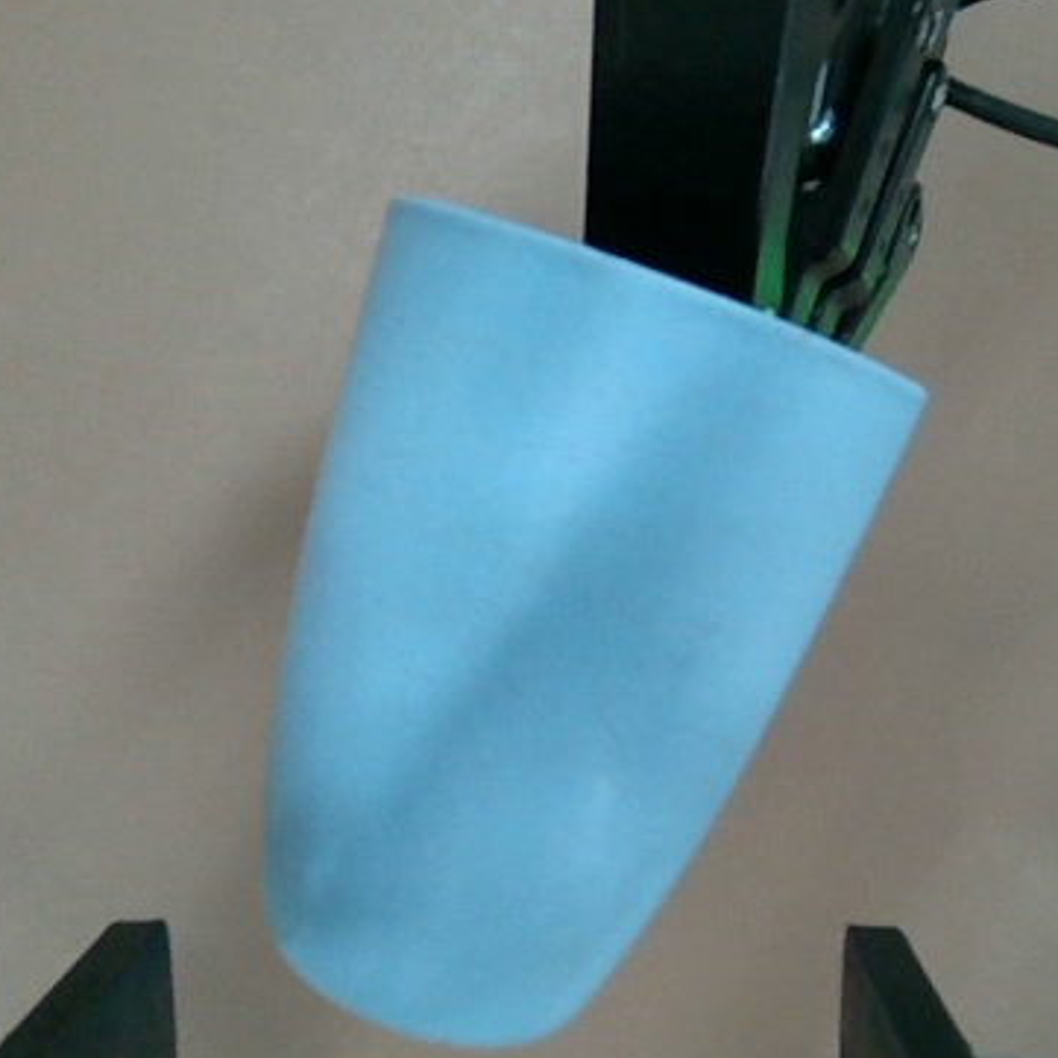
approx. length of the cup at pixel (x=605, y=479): 92 millimeters.
